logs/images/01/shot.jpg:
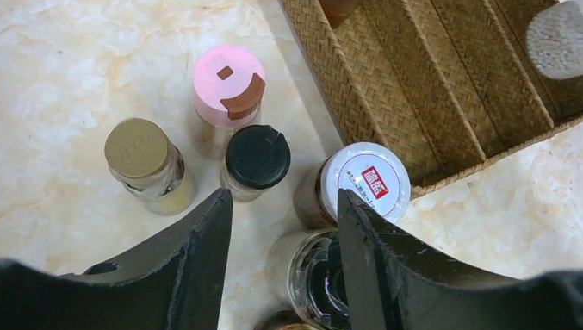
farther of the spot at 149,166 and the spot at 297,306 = spot at 297,306
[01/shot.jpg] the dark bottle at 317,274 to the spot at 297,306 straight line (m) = 0.03
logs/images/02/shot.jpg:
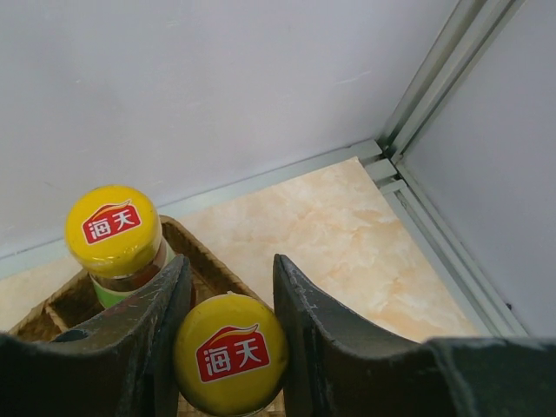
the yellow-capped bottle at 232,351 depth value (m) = 0.10
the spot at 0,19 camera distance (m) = 0.17
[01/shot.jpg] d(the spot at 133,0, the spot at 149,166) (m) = 0.25
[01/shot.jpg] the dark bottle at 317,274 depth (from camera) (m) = 0.22
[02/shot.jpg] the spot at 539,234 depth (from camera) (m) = 0.35
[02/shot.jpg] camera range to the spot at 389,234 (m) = 0.37
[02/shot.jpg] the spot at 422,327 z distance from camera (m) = 0.33
